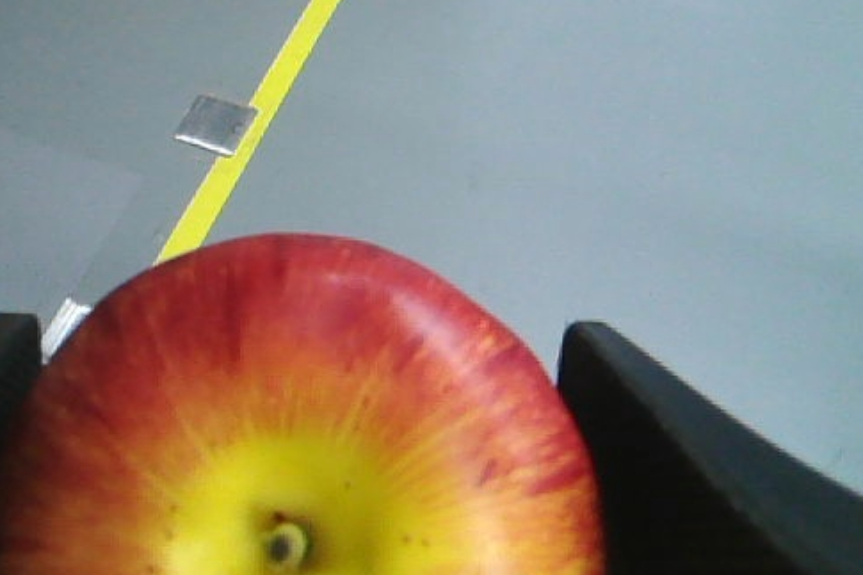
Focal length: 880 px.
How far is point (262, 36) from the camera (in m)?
1.66
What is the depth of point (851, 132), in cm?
144.0
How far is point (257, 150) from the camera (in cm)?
149.7
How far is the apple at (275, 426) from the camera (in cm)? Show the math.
Physical span ≈ 6.5 cm
Edges: (13, 426), (573, 426)
Apparent span = 573 − 13 = 560 px
Depth = focal length × physical span ÷ apparent span = 880 × 6.5 ÷ 560 = 10.2 cm
